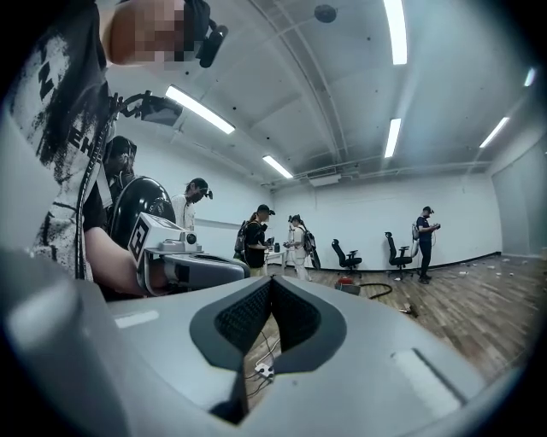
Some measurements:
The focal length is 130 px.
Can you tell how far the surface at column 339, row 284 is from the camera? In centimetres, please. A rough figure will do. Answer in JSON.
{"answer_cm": 170}

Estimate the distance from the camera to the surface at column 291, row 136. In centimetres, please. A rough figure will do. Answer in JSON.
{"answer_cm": 277}

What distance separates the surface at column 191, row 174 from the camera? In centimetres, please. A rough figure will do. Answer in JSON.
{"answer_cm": 256}

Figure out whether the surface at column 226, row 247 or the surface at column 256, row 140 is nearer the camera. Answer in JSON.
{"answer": "surface at column 256, row 140"}

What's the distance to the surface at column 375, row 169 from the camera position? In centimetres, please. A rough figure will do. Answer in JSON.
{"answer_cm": 297}

